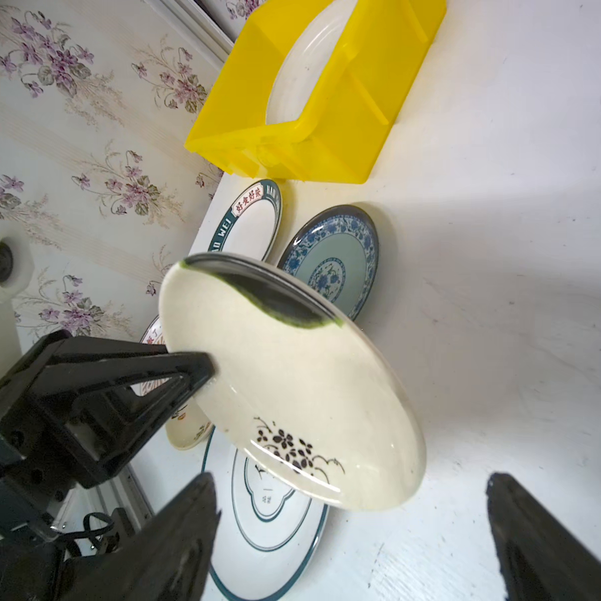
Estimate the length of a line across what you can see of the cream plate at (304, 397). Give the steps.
Actual size ≈ 14.2 cm
Edges: (166, 276), (417, 487)
Size in the image = √((417 - 166)² + (487 - 276)²) = 328 px
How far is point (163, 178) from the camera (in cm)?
65.7
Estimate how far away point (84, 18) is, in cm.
55.0
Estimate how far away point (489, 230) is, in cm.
24.8
